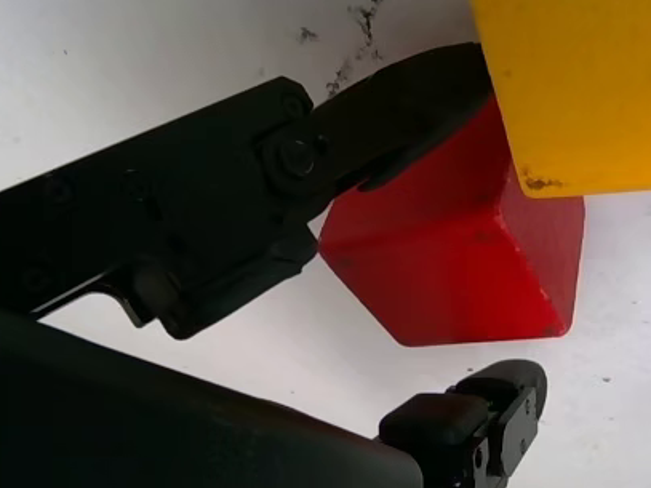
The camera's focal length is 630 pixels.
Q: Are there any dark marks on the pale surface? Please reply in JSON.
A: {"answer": "yes"}
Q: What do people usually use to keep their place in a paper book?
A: A bookmark.
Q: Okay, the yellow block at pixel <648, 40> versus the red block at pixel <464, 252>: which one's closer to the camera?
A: yellow block
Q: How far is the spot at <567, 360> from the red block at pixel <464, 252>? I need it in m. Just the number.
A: 0.134
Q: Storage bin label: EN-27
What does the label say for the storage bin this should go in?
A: The storage bin label says EN-27.
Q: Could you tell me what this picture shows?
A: A black robot gripper is reaching around a red block on a pale, marked surface, with a yellow block in the upper right corner.
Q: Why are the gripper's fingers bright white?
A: They're black, not white.
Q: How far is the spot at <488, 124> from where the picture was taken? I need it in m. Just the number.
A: 0.138
